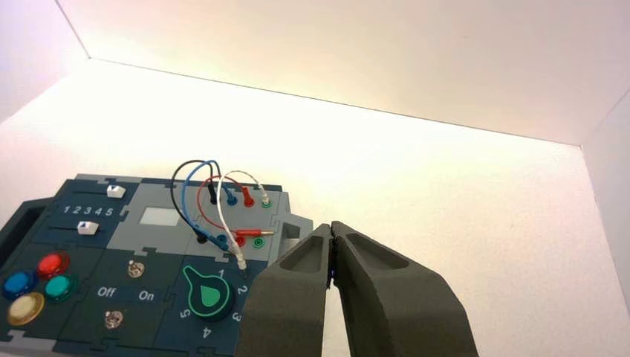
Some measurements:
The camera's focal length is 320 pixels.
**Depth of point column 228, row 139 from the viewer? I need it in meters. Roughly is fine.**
Roughly 0.62 m from the viewpoint.

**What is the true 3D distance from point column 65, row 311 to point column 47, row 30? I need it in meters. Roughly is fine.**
Around 0.69 m.

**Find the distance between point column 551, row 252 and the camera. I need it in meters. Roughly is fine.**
Roughly 0.46 m from the viewpoint.

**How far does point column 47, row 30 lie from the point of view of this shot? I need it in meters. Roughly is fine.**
Roughly 0.71 m.

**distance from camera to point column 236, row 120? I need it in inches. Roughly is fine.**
About 26 in from the camera.

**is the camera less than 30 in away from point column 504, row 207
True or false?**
true

